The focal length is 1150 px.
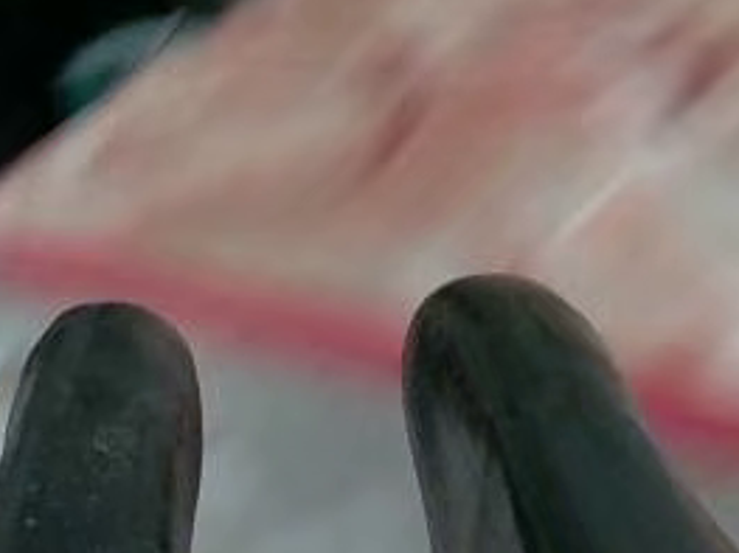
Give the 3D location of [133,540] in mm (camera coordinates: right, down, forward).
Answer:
(-13, 15, 63)

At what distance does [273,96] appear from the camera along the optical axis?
41.1 centimetres

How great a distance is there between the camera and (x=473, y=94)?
37.8cm

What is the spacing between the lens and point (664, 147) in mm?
324

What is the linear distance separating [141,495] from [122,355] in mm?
21

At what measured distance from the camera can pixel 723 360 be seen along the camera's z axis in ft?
0.791

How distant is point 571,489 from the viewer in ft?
0.230

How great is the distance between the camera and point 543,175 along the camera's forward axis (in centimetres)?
32.1

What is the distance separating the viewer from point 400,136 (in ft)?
1.183

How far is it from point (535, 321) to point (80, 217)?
284 mm

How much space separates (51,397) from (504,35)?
362 mm

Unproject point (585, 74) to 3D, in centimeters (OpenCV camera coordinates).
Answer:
(6.8, -6.5, 37.7)

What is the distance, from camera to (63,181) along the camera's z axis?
38.2 cm

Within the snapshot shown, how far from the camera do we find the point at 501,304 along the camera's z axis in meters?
0.094

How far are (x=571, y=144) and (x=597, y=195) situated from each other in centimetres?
3.3

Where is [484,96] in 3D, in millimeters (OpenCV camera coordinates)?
(36, -58, 376)
